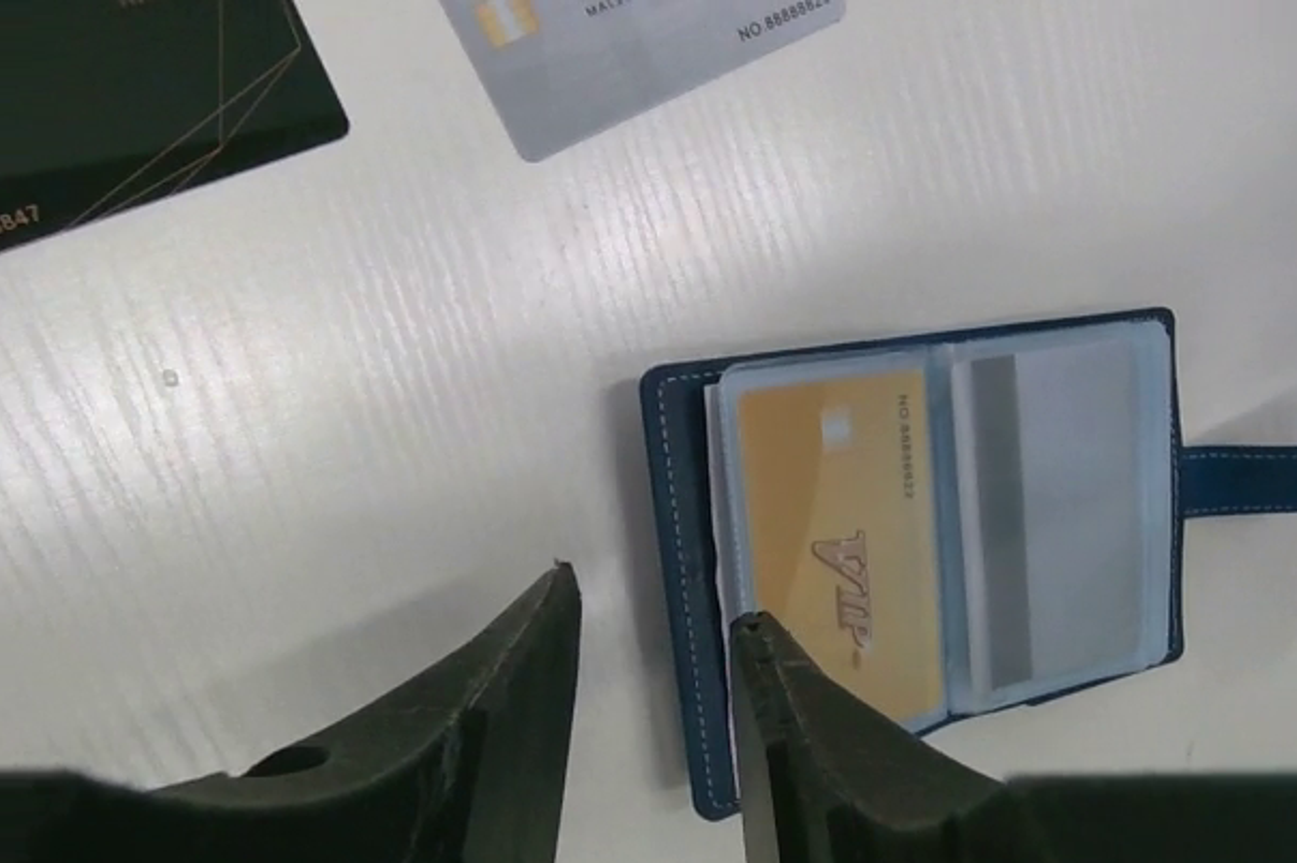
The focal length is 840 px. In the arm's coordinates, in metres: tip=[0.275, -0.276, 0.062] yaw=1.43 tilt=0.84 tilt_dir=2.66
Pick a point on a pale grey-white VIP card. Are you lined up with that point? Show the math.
Pale grey-white VIP card: at (567, 69)
Going straight down, the gripper lands at: (593, 589)
Gap right in the picture ≈ -0.005 m
Gap up in the picture ≈ 0.111 m
Picture right, in the arm's axes = (cos(yaw), sin(yaw)) = (cos(1.43), sin(1.43)) = (0.140, 0.990)
Picture up, in the arm's axes = (-sin(yaw), cos(yaw)) = (-0.990, 0.140)
Move = gap right · picture right + gap up · picture up = -0.005 · (0.140, 0.990) + 0.111 · (-0.990, 0.140) = (-0.111, 0.011) m
Goal = tip + move = (0.275, -0.276) + (-0.111, 0.011) = (0.164, -0.265) m
Length of the move = √((-0.111)² + 0.011²) = 0.112 m
Lined up (within 0.02 m)? 0.112 ≥ 0.02, so no
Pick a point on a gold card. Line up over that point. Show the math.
Gold card: at (836, 449)
Going straight down, the gripper lands at: (593, 589)
Gap right in the picture ≈ 0.053 m
Gap up in the picture ≈ 0.031 m
Picture right, in the arm's axes = (cos(yaw), sin(yaw)) = (cos(1.43), sin(1.43)) = (0.140, 0.990)
Picture up, in the arm's axes = (-sin(yaw), cos(yaw)) = (-0.990, 0.140)
Move = gap right · picture right + gap up · picture up = 0.053 · (0.140, 0.990) + 0.031 · (-0.990, 0.140) = (-0.023, 0.057) m
Goal = tip + move = (0.275, -0.276) + (-0.023, 0.057) = (0.252, -0.219) m
Length of the move = √((-0.023)² + 0.057²) = 0.061 m
Lined up before the move (within 0.02 m)? 0.061 ≥ 0.02, so no
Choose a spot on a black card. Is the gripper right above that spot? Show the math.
Black card: at (134, 101)
Going straight down, the gripper lands at: (593, 589)
Gap right in the picture ≈ -0.085 m
Gap up in the picture ≈ 0.096 m
Picture right, in the arm's axes = (cos(yaw), sin(yaw)) = (cos(1.43), sin(1.43)) = (0.140, 0.990)
Picture up, in the arm's axes = (-sin(yaw), cos(yaw)) = (-0.990, 0.140)
Move = gap right · picture right + gap up · picture up = -0.085 · (0.140, 0.990) + 0.096 · (-0.990, 0.140) = (-0.107, -0.071) m
Goal = tip + move = (0.275, -0.276) + (-0.107, -0.071) = (0.168, -0.347) m
Length of the move = √((-0.107)² + (-0.071)²) = 0.128 m
Lined up (within 0.02 m)? 0.128 ≥ 0.02, so no
